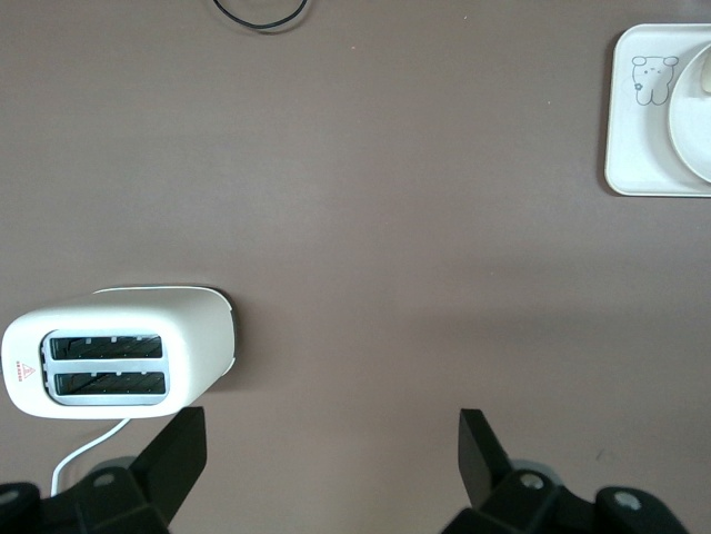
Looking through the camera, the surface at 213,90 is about 593 mm away.
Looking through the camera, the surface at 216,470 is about 648 mm away.
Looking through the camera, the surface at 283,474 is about 645 mm away.
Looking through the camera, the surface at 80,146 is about 606 mm away.
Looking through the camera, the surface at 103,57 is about 593 mm away.
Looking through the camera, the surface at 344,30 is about 580 mm away.
